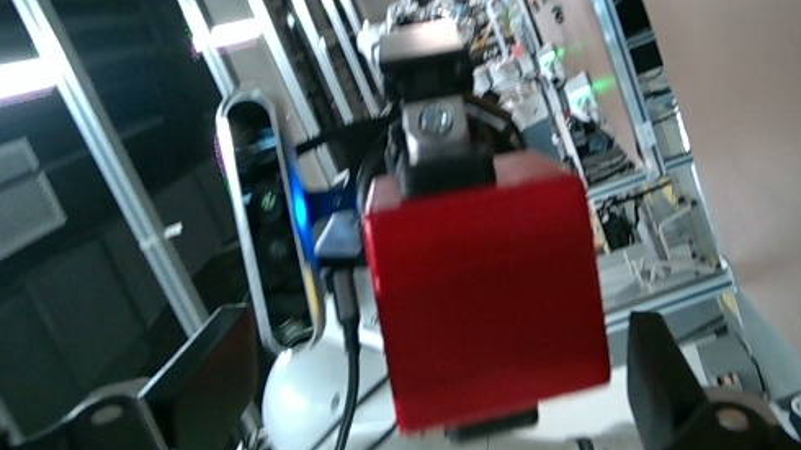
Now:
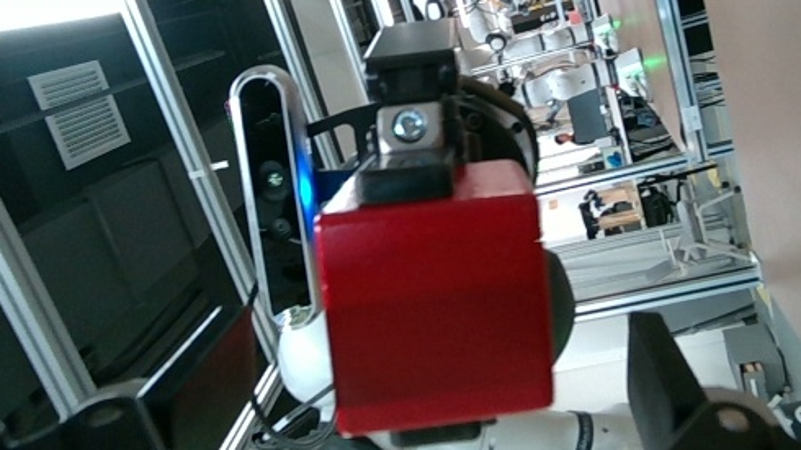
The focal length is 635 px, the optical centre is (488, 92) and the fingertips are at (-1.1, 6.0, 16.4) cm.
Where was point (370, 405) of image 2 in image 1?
[428, 394]
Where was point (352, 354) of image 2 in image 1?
[411, 336]
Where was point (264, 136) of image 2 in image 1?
[255, 160]
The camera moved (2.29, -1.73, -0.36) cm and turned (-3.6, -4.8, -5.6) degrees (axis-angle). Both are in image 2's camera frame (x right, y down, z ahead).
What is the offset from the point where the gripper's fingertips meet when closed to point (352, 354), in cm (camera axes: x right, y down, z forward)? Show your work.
Same point in image 1: (411, 336)
Lens distortion: small
Without the rotation = (411, 336) rotated by (3.6, 4.8, 5.6) degrees = (445, 284)
Shift in x = 445 − 352 = 93 px
Pixels from centre = 445 − 488 = -43 px
Depth = (focal length × move right − pixels from centre × move ahead) ÷ shift = (635 × 2.29 − (-43) × (-0.36)) ÷ 93 = (1454.15 − 15.48) ÷ 93 = 1438.67 ÷ 93 = 15.5 cm
Right of the camera = (x − centre x) × depth ÷ focal length = (352 − 488) × 15.5 ÷ 635 = -3.3 cm
Down from the camera = (y − centre y) × depth ÷ focal length = (354 − 92) × 15.5 ÷ 635 = 6.4 cm
From the fingertips = (right, down, depth) − fingertips = (-3.3, 6.4, 15.5) − (-1.1, 6.0, 16.4) = (-2.2, 0.4, -0.9) cm
Between the fingers? maybe
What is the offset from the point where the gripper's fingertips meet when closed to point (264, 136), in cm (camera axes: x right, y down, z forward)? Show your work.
Same point in image 1: (255, 160)
Lens distortion: small
Without the rotation = (255, 160) rotated by (3.6, 4.8, 5.6) degrees = (311, 99)
Shift in x = 311 − 264 = 47 px
Pixels from centre = 311 − 488 = -177 px
Depth = (focal length × move right − pixels from centre × move ahead) ÷ shift = (635 × 2.29 − (-177) × (-0.36)) ÷ 47 = (1454.15 − 63.72) ÷ 47 = 1390.43 ÷ 47 = 29.6 cm
Right of the camera = (x − centre x) × depth ÷ focal length = (264 − 488) × 29.6 ÷ 635 = -10.4 cm
Down from the camera = (y − centre y) × depth ÷ focal length = (136 − 92) × 29.6 ÷ 635 = 2.1 cm
From the fingertips = (right, down, depth) − fingertips = (-10.4, 2.1, 29.6) − (-1.1, 6.0, 16.4) = (-9.3, -3.9, 13.2) cm
Between the fingers? no
